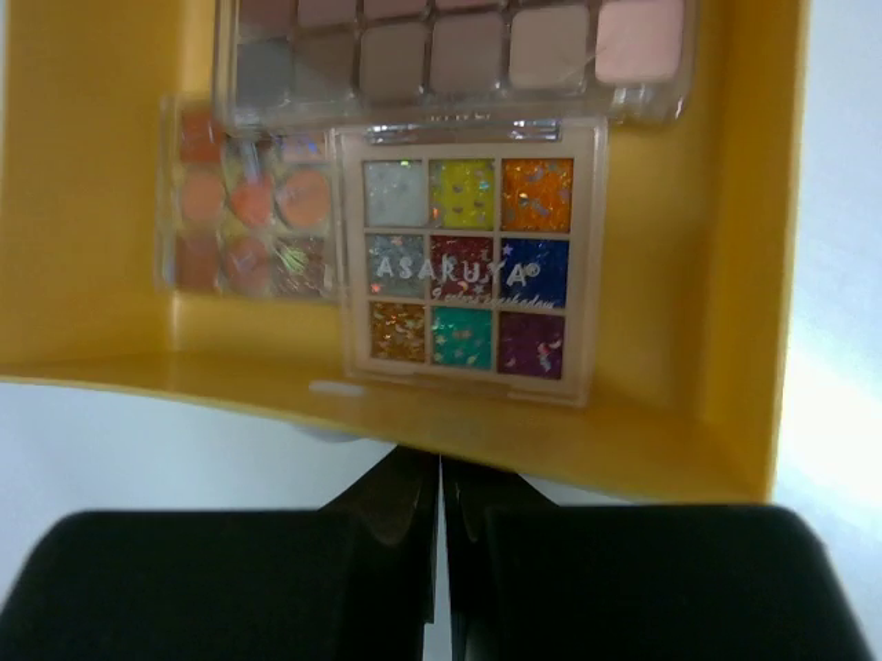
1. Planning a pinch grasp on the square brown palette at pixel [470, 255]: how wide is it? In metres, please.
Approximately 0.074 m
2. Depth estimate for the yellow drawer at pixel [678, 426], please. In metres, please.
Approximately 0.137 m
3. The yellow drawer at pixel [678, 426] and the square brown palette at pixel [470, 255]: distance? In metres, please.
Approximately 0.070 m
